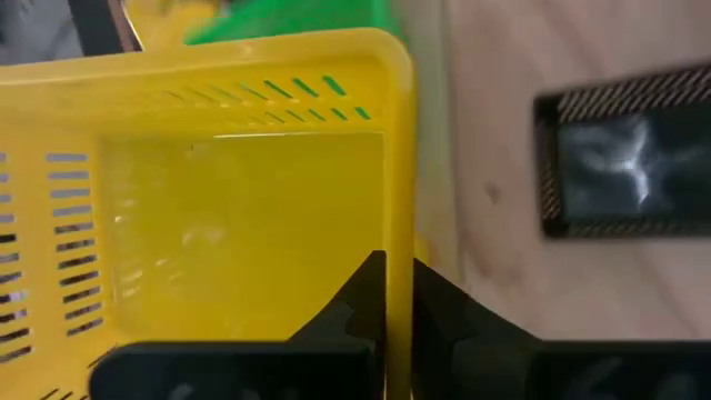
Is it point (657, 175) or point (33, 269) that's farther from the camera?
point (657, 175)

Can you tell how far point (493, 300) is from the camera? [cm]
33.6 cm

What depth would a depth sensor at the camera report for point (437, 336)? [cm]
6.3 cm

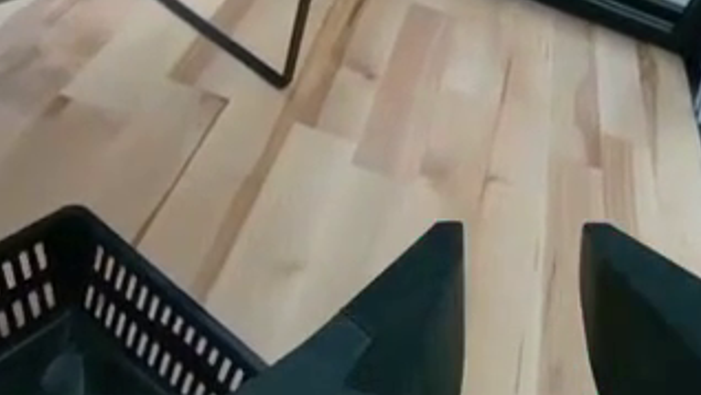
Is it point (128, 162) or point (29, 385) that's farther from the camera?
point (128, 162)

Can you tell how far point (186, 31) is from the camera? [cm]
51.0 cm

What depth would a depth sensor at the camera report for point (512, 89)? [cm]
56.3 cm

